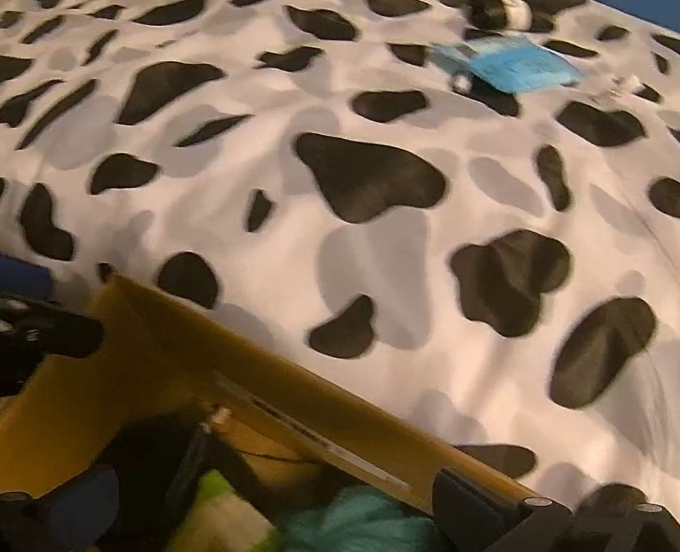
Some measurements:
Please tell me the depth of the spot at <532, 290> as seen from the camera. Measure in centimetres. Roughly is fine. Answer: Relative to the camera, the spot at <532, 290> sits at a depth of 27 centimetres.
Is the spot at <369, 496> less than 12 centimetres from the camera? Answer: No
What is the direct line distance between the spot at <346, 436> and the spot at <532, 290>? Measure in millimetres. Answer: The distance of the spot at <346, 436> from the spot at <532, 290> is about 132 millimetres.
